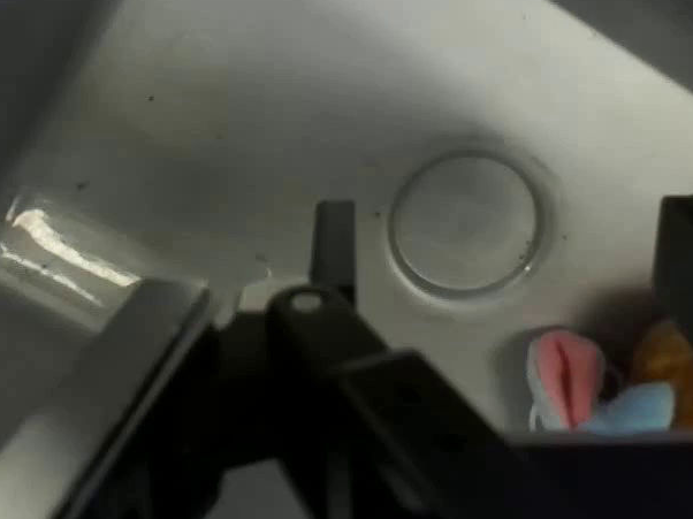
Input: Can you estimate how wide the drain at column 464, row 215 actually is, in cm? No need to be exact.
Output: 4cm
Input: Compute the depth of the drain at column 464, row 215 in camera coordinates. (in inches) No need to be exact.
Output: 9in
